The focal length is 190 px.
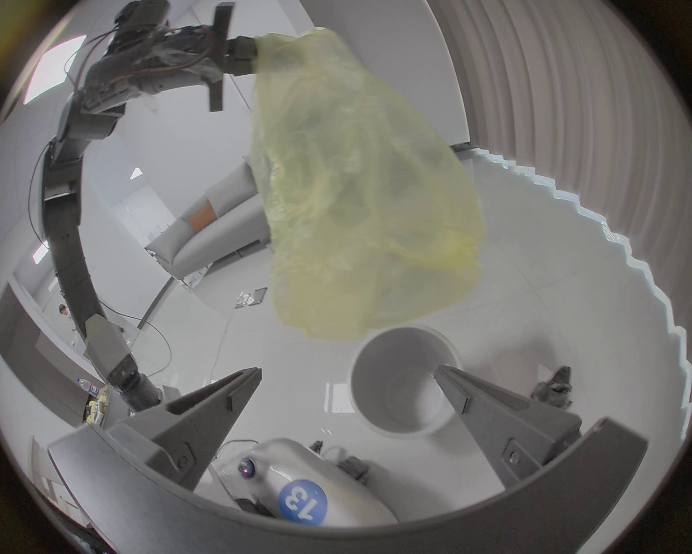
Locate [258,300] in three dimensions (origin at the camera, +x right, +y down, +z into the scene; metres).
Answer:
(-0.565, 0.148, 1.135)

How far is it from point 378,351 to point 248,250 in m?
1.897

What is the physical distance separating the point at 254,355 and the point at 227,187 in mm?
1804

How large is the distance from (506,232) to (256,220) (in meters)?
1.707

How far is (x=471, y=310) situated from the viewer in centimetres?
57.0

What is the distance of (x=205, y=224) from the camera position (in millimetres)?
1993

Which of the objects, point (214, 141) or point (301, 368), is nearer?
point (301, 368)

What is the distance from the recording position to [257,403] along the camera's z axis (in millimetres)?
642

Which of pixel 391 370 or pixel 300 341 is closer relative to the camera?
pixel 391 370

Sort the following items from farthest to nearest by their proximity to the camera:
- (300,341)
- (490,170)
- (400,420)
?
(490,170)
(300,341)
(400,420)

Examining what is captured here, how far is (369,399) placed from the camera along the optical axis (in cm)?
40.0

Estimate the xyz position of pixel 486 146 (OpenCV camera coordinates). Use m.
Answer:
(1.333, -1.234, 1.278)

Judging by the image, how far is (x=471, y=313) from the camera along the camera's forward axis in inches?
22.19

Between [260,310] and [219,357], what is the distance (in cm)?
37.7

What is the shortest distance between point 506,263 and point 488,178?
903 millimetres

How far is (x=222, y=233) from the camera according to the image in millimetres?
1551

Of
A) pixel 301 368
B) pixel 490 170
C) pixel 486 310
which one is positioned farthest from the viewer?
pixel 490 170

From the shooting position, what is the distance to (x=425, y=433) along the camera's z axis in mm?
241

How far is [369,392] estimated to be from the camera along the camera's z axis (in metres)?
0.419

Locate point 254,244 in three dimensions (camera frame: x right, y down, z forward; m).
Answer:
(-0.993, -0.359, 1.907)

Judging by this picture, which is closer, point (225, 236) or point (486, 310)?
point (486, 310)

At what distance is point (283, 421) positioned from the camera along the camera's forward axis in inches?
21.94

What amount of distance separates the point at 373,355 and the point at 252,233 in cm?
154.0
